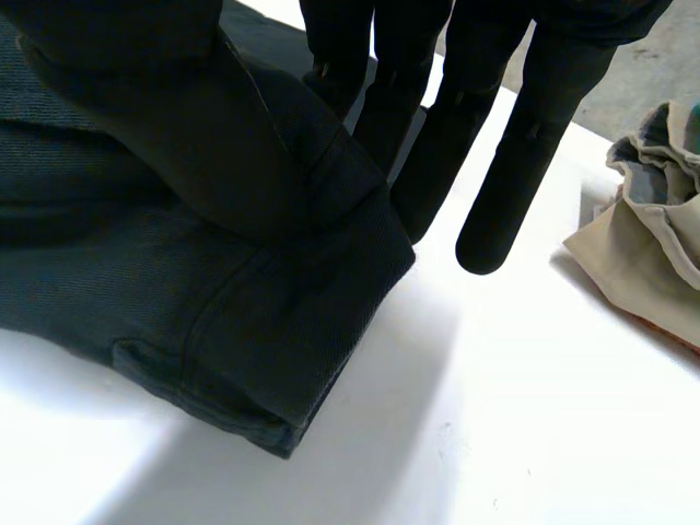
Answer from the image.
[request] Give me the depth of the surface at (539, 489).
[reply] 7.1 inches or so.
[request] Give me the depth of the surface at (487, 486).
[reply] 6.8 inches or so.
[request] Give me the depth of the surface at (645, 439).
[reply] 8.6 inches or so.
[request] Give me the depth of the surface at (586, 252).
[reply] 11.1 inches or so.
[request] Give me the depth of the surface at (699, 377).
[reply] 10.4 inches or so.
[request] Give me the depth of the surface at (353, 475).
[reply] 6.3 inches or so.
